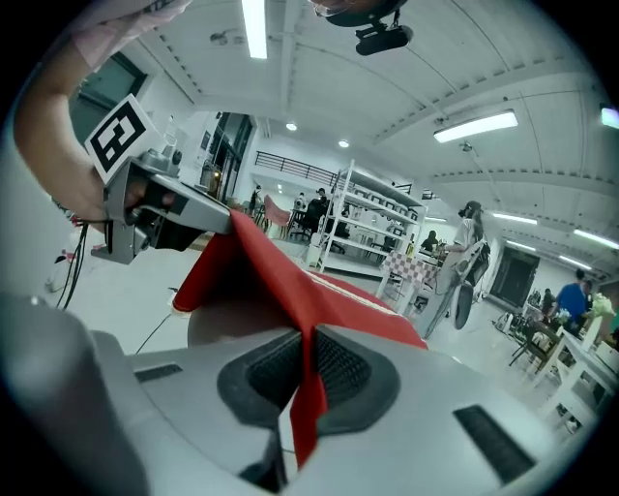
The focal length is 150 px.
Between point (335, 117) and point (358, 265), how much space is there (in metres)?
3.036

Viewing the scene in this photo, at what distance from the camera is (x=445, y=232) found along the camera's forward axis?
4129 millimetres

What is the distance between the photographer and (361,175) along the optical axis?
95.42 inches

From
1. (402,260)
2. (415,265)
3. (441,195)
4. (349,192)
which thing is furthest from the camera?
(441,195)

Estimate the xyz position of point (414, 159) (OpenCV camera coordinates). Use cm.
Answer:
(236.6, -204.4, 268.2)

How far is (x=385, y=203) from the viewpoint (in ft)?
8.393

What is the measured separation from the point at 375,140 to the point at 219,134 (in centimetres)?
417.4

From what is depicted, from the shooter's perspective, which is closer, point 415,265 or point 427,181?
point 415,265

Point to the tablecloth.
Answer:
(280, 272)

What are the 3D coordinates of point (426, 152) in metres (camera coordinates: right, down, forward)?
(2.350, -1.963, 2.249)

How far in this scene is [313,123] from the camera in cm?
263.3

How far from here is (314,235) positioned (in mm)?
2872

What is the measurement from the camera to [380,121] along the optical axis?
6.606ft

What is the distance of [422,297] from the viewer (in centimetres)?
221.9

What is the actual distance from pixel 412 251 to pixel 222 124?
5.589 metres

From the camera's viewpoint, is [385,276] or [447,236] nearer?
[385,276]

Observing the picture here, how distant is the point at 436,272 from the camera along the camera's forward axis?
136.4 centimetres

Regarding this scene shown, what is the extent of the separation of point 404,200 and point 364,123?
179.3 cm
